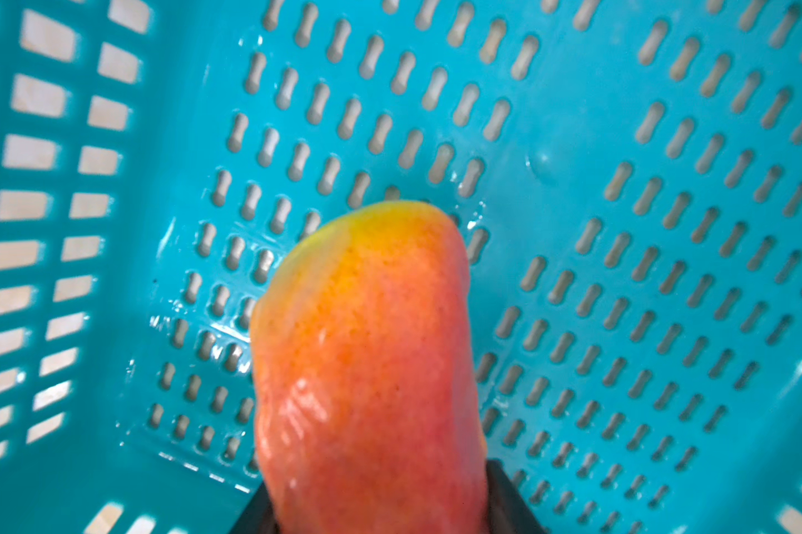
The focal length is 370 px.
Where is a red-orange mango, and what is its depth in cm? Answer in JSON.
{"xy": [365, 359], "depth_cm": 6.8}
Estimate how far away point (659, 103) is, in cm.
9.6
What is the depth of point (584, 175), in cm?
9.9
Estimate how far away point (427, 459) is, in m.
0.068
